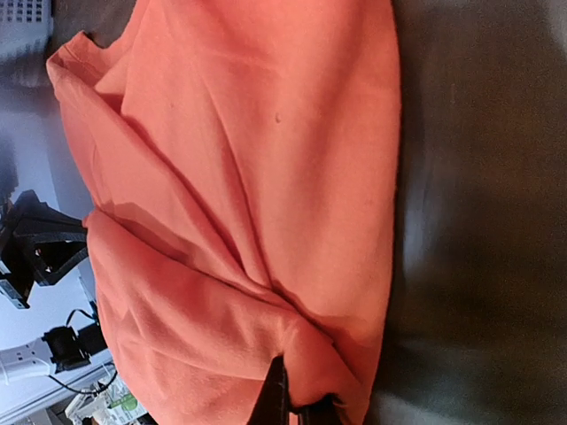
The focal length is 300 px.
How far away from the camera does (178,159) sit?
0.109 m

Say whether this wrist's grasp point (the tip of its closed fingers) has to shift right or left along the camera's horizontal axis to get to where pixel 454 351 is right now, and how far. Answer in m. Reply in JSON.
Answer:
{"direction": "right", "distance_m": 0.041}

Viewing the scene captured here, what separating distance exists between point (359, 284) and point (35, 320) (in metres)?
0.851

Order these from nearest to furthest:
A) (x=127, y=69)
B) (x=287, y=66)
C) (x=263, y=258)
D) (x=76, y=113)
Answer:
(x=287, y=66) < (x=263, y=258) < (x=127, y=69) < (x=76, y=113)

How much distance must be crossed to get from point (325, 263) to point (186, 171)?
2.54 inches

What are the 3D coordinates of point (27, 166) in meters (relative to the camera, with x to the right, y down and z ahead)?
(-0.575, -0.097, 0.483)

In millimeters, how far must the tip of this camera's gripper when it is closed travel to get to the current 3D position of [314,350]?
25

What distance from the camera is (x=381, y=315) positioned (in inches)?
2.77

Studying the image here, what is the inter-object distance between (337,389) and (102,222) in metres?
0.177

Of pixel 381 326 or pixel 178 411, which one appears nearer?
pixel 381 326

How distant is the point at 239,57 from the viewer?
0.073m

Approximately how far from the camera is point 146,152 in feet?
0.407

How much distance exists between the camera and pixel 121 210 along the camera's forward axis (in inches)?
6.44

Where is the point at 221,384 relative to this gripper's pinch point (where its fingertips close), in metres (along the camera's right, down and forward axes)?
(-0.030, 0.019, 0.018)

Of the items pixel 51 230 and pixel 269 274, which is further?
pixel 51 230

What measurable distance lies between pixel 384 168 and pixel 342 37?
2.8cm

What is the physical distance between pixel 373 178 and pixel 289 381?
5.5 centimetres

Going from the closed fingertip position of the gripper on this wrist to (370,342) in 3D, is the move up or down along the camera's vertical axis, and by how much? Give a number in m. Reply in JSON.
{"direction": "up", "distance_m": 0.019}

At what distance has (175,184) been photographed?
0.370 feet

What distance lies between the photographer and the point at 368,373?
0.078m

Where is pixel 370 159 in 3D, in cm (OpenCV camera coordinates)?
(1.7, -1.1, 6.0)

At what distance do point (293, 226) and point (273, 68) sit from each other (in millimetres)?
39

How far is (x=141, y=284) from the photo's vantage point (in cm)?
13.4

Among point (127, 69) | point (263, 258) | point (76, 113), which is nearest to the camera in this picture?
point (263, 258)

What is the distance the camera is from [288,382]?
70mm

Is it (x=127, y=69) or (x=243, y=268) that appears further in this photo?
(x=127, y=69)

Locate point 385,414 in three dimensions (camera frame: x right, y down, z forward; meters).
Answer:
(0.034, 0.072, 0.085)
